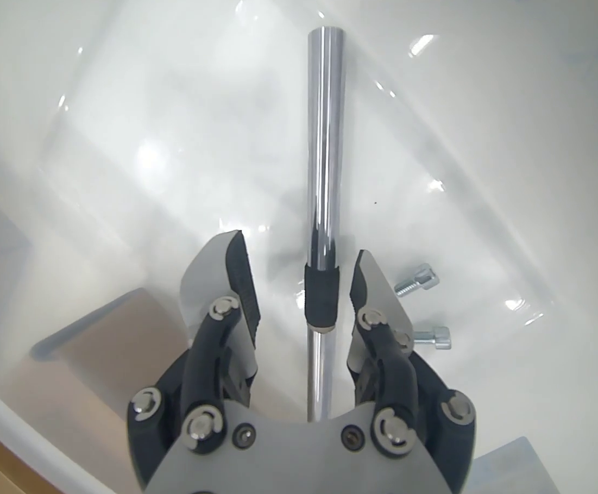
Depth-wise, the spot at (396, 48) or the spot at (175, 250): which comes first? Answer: the spot at (396, 48)
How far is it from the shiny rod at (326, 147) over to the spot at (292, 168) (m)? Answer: approx. 0.020m
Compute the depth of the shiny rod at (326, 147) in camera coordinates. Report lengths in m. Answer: approx. 0.122m
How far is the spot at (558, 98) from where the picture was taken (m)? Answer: approx. 0.110m
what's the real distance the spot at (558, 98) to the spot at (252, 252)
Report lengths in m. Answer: approx. 0.163m
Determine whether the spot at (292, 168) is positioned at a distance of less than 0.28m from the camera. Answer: yep
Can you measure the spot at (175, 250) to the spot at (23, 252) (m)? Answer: approx. 0.131m
